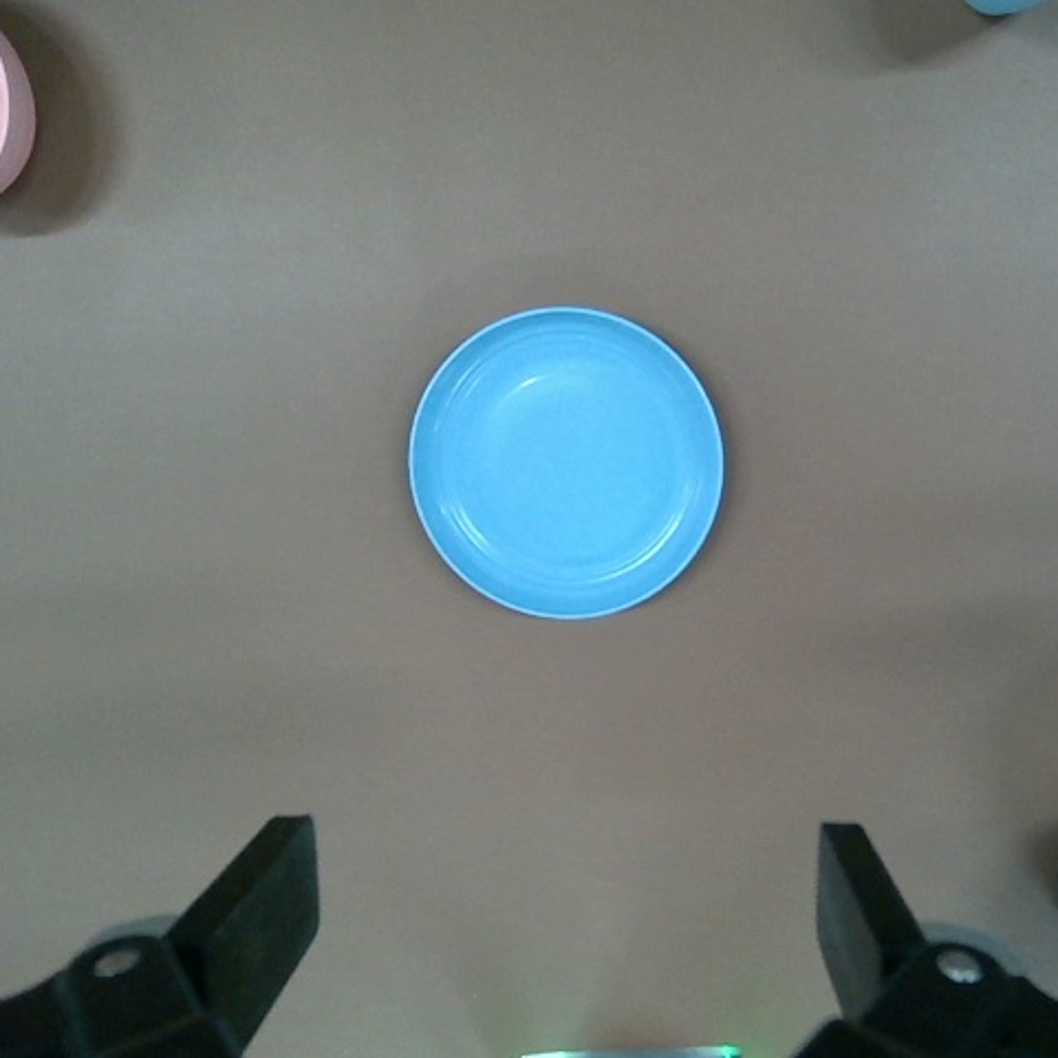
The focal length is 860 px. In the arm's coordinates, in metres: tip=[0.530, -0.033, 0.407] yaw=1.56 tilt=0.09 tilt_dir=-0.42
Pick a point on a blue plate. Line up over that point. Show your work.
Blue plate: at (565, 435)
Spot straight below the gripper: (630, 501)
Offset right in the image ≈ -0.041 m
Offset up in the image ≈ 0.044 m
Image right, in the arm's axes = (cos(yaw), sin(yaw)) = (cos(1.56), sin(1.56)) = (0.011, 1.000)
Image up, in the arm's axes = (-sin(yaw), cos(yaw)) = (-1.000, 0.011)
Move = offset right × image right + offset up × image up = -0.041 × (0.011, 1.000) + 0.044 × (-1.000, 0.011) = (-0.044, -0.041) m
Goal = tip + move = (0.530, -0.033) + (-0.044, -0.041) = (0.486, -0.074) m
Length of the move = √((-0.044)² + (-0.041)²) = 0.060 m
Lined up before moving (within 0.02 m)? 0.060 ≥ 0.02, so no
